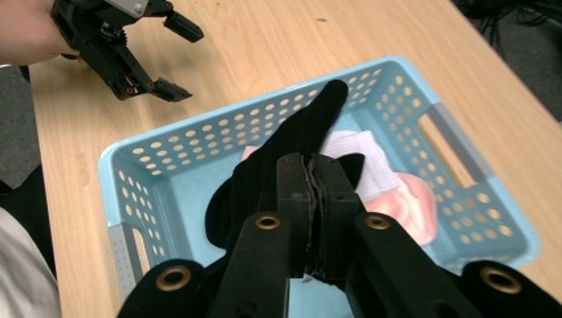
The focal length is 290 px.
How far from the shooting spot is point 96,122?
1.064 feet

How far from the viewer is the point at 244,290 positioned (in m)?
0.051

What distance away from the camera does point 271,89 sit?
0.361 m

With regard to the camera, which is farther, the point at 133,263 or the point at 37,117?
the point at 37,117

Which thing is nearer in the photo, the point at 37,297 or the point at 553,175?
the point at 37,297

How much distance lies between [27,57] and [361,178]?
32.4 cm

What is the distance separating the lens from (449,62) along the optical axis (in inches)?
15.77

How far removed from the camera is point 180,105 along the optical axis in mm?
343

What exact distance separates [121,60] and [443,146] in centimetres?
36.3

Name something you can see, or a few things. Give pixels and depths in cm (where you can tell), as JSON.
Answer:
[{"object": "sock", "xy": [292, 141]}, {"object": "pink cloth", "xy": [412, 202], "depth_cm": 29.4}, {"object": "white cloth", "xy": [358, 151], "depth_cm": 29.8}, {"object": "basket", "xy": [138, 176], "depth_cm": 26.2}]

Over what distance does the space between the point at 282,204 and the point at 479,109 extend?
39.9 centimetres

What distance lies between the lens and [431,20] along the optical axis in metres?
0.432

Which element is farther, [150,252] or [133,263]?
[150,252]

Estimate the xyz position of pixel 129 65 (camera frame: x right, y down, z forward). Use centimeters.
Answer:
(-14.3, -8.8, 27.1)

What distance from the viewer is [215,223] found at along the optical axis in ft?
0.901

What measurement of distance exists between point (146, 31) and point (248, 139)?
225mm

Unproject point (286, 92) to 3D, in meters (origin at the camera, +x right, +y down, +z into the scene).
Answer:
(0.006, -0.060, 0.259)

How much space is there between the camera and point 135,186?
0.253m
